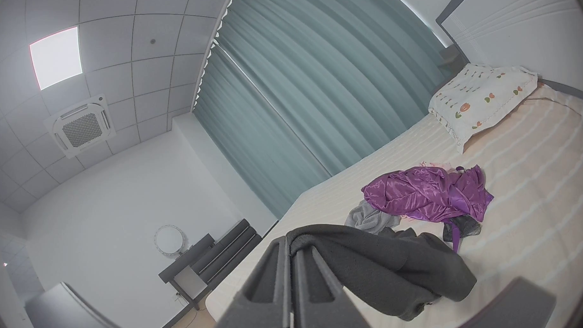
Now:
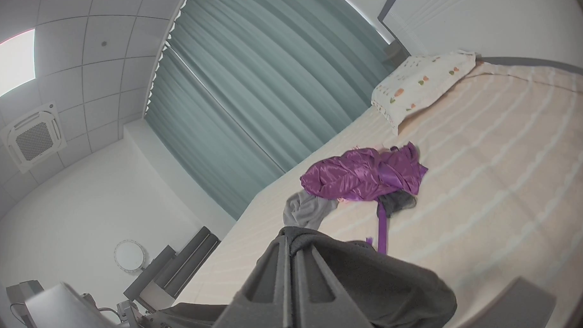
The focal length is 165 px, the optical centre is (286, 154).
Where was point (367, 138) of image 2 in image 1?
[428, 151]
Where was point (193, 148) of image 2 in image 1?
[240, 143]
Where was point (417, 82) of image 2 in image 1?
[484, 99]
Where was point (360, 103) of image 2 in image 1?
[415, 108]
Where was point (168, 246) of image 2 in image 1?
[208, 235]
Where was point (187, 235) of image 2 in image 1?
[227, 226]
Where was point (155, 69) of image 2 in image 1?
[203, 66]
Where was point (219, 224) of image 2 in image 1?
[259, 218]
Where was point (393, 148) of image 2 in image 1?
[459, 168]
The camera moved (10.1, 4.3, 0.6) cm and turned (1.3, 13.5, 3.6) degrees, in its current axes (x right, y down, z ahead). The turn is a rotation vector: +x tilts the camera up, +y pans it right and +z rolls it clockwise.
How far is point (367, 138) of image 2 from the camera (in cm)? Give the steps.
In image 1: (428, 151)
Lens distortion: too large to triangulate
Estimated depth ≈ 75.2 cm
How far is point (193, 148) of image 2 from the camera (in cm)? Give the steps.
In image 1: (240, 143)
Lens distortion: too large to triangulate
Estimated depth ≈ 240.8 cm
